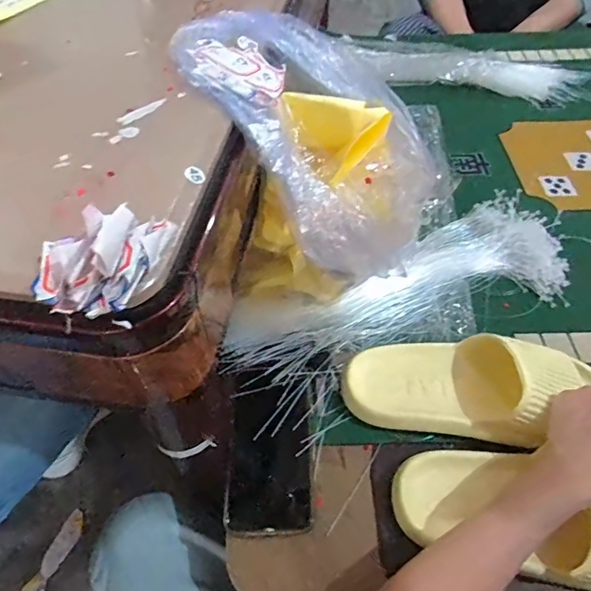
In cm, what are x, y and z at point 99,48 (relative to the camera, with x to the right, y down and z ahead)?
(-16.3, -20.5, 38.2)

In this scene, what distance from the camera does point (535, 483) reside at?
1.124 feet

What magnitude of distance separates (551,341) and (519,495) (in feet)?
0.751

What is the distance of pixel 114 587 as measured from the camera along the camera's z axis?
43.2 cm

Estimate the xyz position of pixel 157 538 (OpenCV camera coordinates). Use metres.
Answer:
(-0.134, 0.236, 0.447)

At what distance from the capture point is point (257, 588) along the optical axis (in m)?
0.368

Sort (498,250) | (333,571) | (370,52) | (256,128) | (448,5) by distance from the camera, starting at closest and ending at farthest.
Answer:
(256,128)
(333,571)
(498,250)
(370,52)
(448,5)

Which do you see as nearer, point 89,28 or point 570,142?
point 89,28

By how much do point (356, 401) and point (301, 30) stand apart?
1.143 ft

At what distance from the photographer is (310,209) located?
35.0 centimetres

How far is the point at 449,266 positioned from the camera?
558 mm

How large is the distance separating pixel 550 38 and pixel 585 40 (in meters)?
0.092

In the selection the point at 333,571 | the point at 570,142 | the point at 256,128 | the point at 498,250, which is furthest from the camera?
the point at 570,142

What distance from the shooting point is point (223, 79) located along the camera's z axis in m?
0.335

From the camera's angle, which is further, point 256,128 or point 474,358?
point 474,358

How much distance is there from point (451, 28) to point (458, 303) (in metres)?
0.963

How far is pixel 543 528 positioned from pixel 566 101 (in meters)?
0.754

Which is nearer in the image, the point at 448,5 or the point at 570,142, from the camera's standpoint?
the point at 570,142

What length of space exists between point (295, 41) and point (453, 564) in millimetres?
451

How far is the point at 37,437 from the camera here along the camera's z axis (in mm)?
412

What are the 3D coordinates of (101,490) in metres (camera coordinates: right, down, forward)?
(-0.381, 0.384, 0.905)

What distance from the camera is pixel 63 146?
0.969ft

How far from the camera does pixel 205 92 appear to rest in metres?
0.326
